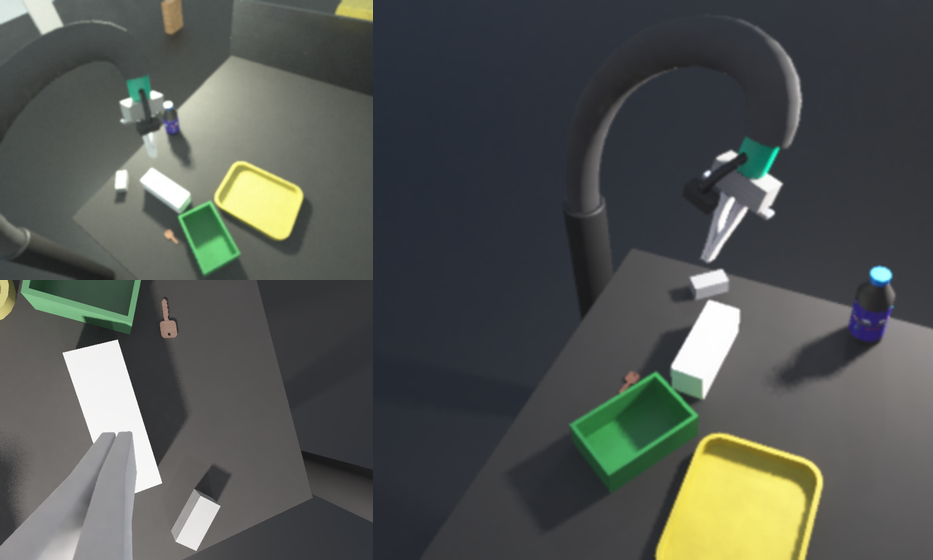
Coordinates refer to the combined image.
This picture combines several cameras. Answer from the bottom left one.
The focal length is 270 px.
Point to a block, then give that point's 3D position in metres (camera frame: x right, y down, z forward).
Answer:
(111, 402), at (-0.077, -0.018, 0.280)

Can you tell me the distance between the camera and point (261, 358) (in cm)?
37.8

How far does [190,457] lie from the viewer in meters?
0.362

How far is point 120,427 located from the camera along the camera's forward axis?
28.4 cm

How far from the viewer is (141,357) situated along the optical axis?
0.337 m

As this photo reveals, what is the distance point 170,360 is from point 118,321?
83 millimetres

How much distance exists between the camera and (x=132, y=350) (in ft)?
1.096

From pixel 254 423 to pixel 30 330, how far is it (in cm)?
29.8

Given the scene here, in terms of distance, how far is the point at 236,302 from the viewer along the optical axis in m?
0.364

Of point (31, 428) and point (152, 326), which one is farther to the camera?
point (152, 326)

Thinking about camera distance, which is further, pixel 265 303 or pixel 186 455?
pixel 265 303

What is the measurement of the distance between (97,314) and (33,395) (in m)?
0.120

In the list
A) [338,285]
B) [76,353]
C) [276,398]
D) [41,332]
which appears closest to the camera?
[76,353]

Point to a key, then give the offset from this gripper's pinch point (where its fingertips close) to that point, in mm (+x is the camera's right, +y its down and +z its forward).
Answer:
(167,324), offset (4, -133, 227)

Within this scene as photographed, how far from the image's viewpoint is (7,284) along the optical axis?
278mm

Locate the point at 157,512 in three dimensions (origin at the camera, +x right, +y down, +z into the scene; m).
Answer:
(-0.038, 0.120, 0.356)

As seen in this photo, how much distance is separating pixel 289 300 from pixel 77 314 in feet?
3.897

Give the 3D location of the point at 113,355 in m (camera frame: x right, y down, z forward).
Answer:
(-0.074, -0.065, 0.277)

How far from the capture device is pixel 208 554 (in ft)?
4.006
